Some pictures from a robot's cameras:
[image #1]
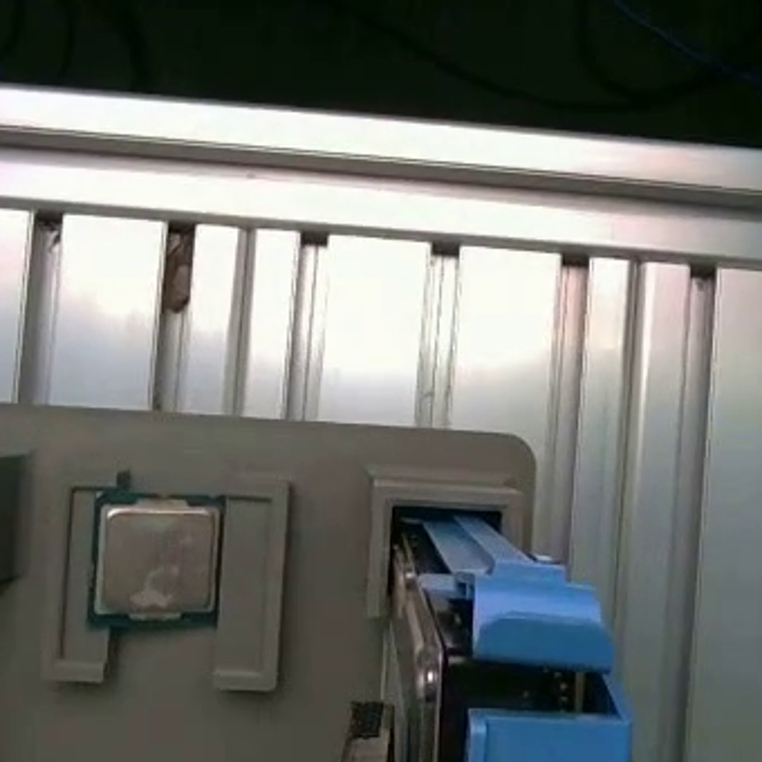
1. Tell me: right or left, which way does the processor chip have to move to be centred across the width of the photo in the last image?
Right
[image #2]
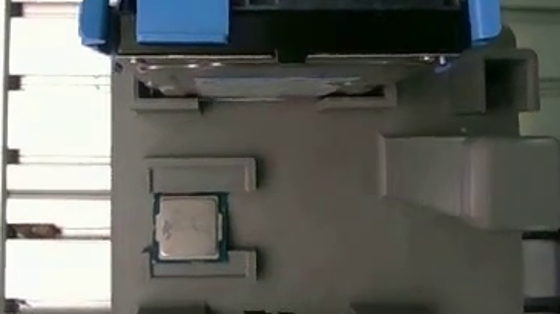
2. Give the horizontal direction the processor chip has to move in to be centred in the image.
Right
